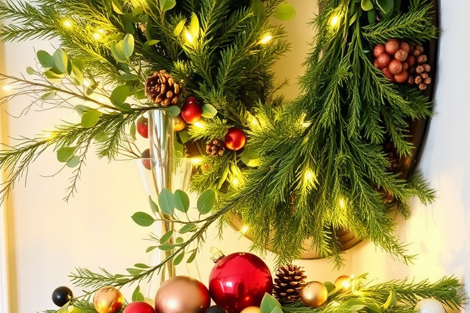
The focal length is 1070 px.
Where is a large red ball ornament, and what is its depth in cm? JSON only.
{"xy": [240, 281], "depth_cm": 178.2}
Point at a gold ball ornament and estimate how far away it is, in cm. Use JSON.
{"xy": [182, 302], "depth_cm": 176.3}
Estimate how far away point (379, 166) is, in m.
1.87
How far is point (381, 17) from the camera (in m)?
1.83
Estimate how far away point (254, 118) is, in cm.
199.1
